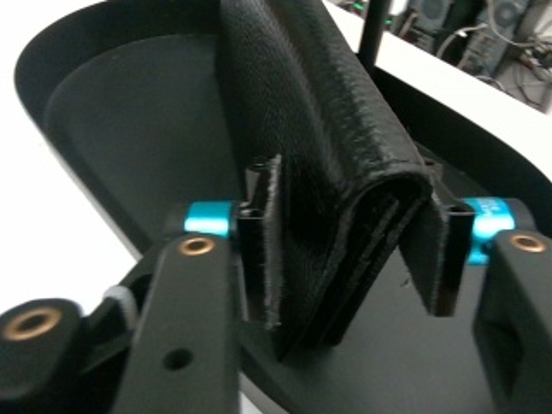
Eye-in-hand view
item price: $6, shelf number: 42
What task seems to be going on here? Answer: The gripper seems to be picking up or putting down a black wallet at a black tray.
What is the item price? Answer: $6
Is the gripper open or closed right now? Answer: It is partly open, with its two pads on either side of an object.
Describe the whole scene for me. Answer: A black gripper with bright blue parts has its pads on either side of a folded black leather wallet, over a black oval tray on a white surface. Some electronics and cables are visible in the upper right background.
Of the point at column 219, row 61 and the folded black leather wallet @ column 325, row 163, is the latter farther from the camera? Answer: No
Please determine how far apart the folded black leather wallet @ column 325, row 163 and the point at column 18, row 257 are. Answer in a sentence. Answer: As the crow flies, the folded black leather wallet @ column 325, row 163 to the point at column 18, row 257 is 138 millimetres.
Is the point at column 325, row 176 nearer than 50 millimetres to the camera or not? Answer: No
